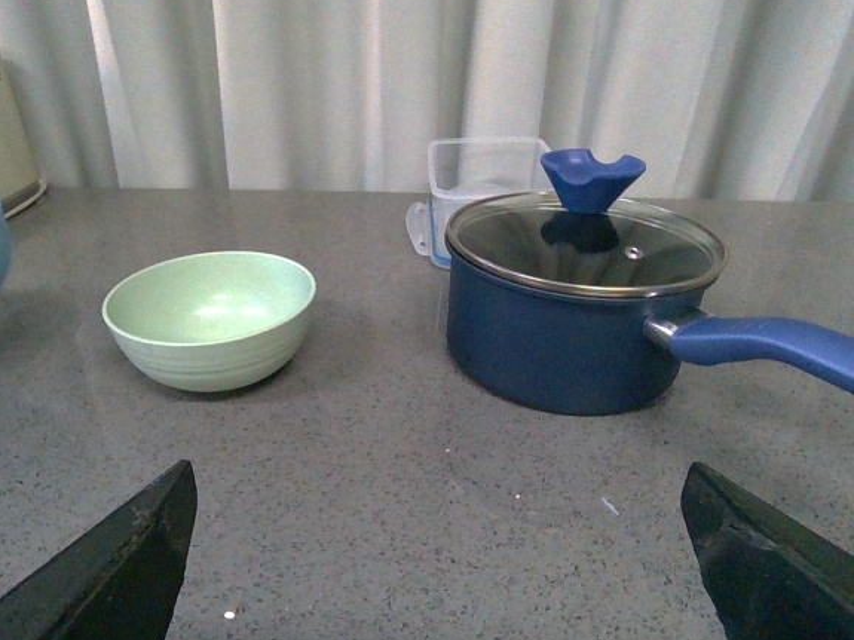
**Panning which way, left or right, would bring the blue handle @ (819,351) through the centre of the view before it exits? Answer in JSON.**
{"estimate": "right"}

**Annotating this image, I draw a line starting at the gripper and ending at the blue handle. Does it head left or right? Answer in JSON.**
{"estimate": "right"}

